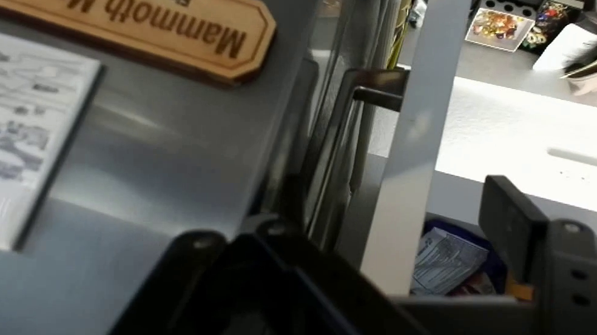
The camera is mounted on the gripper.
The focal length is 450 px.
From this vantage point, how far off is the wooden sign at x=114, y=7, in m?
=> 0.150m.
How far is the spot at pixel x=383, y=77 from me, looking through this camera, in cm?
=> 19.9cm.
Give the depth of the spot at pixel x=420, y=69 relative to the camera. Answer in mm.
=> 185mm.
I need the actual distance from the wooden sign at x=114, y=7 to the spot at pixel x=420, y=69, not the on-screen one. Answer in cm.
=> 12.0cm.
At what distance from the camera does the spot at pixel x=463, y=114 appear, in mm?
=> 917mm.
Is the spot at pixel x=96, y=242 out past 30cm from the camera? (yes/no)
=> No.
